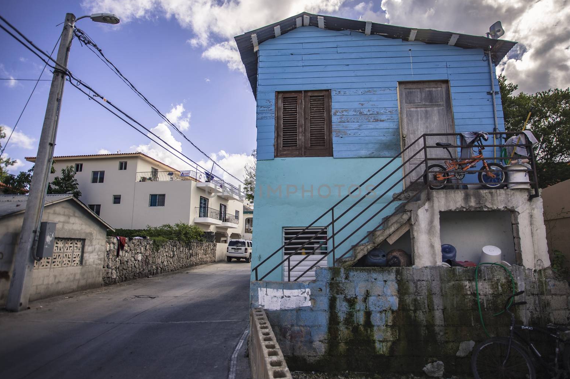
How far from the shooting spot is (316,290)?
5.54m

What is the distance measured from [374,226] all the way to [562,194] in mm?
6939

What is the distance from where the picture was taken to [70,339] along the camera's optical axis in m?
6.53

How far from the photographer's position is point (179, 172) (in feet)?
103

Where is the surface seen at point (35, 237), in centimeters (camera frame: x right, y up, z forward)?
(-639, -124, 870)

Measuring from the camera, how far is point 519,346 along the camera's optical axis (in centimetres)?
508

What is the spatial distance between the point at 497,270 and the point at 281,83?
584 centimetres

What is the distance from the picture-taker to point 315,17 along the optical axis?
799 cm

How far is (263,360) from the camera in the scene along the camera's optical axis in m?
3.20

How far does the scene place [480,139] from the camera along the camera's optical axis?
6.75 metres

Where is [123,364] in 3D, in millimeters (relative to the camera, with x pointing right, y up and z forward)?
(-2527, -2743, 5291)

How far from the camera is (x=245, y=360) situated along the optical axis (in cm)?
559

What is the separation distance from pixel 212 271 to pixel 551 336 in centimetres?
1737

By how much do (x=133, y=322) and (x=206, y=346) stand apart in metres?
2.60

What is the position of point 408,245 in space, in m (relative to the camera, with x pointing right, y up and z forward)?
(2.52, -1.15, 6.80)

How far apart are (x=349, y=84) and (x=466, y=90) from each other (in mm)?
2669

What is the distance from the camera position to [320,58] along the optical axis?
8.07 m

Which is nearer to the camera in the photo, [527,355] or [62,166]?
[527,355]

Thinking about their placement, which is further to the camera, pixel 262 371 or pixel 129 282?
pixel 129 282

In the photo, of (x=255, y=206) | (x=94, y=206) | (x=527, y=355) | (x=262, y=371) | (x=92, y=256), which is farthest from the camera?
(x=94, y=206)

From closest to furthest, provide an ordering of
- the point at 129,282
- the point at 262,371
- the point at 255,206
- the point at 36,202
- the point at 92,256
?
1. the point at 262,371
2. the point at 255,206
3. the point at 36,202
4. the point at 92,256
5. the point at 129,282

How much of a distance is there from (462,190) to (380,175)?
6.15ft

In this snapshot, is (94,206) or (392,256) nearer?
(392,256)
